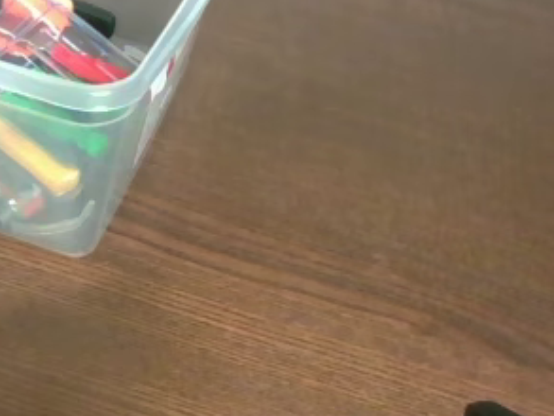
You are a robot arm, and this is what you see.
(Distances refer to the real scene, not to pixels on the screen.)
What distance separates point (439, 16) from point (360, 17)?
69 mm
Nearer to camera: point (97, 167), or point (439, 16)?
point (97, 167)
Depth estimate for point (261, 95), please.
361 mm
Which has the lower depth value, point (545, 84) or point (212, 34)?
point (212, 34)
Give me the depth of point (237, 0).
423 mm
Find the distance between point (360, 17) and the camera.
450 mm
